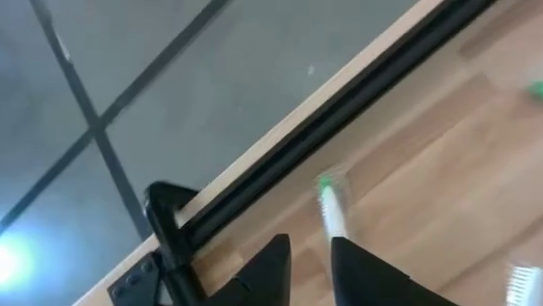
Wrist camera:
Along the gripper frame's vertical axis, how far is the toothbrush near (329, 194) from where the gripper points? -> down: 3.7 cm
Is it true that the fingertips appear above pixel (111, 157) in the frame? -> no
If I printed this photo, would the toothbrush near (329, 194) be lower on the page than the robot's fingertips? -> no
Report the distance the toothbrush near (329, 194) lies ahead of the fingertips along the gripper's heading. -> 15.0 cm
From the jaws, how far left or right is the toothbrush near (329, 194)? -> right: 2.8 cm
